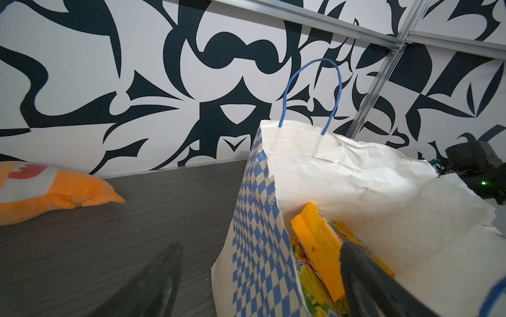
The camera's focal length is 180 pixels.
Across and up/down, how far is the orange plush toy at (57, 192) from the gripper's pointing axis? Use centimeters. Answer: 37.1 cm to the left, then 12.0 cm down
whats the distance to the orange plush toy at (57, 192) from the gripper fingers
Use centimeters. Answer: roughly 44.0 cm
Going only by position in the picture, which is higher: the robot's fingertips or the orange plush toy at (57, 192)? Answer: the orange plush toy at (57, 192)
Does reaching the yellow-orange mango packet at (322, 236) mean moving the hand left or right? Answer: right
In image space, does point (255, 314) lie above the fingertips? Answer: no
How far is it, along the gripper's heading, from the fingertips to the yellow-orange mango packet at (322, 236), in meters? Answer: roughly 0.141 m
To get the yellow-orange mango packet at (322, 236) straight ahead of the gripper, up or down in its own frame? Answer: down
